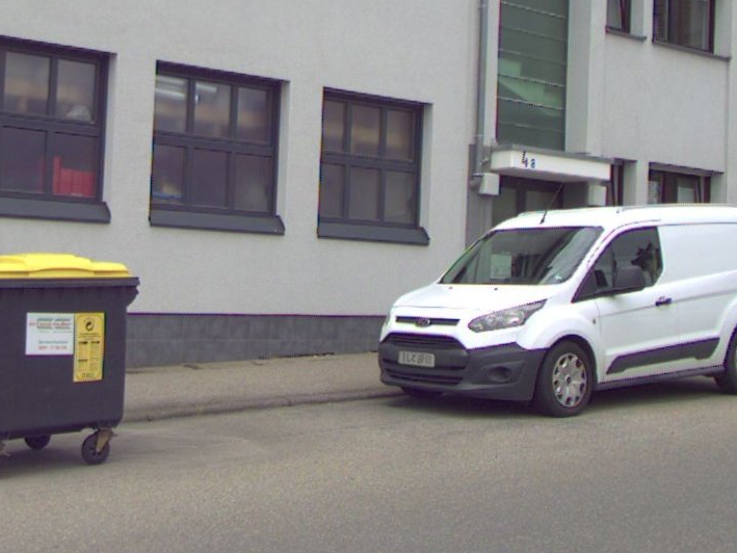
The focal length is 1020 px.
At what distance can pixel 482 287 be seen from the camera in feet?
30.9

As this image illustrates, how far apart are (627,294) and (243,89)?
533 centimetres

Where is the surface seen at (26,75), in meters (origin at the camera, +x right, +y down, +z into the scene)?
(-3.67, -2.09, 10.56)

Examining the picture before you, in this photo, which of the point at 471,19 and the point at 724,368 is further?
the point at 471,19

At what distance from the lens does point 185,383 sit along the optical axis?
9542mm

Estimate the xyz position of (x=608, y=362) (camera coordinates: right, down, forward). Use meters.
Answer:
(2.04, 0.71, 9.83)

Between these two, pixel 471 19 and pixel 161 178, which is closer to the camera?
pixel 161 178

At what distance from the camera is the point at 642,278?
1027 centimetres

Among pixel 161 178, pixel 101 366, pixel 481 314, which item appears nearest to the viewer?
pixel 101 366

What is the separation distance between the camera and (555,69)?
16.3 m

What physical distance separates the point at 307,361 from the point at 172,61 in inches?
142

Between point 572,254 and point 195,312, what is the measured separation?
4.27 meters

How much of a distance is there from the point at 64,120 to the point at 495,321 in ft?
16.3

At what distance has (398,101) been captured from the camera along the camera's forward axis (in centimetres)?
1398

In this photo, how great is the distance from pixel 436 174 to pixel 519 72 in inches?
102

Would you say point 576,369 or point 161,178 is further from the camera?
point 161,178

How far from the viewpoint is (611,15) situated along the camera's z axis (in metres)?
17.1

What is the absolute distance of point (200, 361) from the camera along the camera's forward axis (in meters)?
11.2

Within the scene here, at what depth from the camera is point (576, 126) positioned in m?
16.1

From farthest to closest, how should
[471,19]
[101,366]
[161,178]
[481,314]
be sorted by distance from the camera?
[471,19], [161,178], [481,314], [101,366]

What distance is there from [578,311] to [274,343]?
13.8 ft

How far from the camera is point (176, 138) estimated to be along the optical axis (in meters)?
11.7

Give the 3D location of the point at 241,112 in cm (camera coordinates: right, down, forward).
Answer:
(-155, -194, 1255)
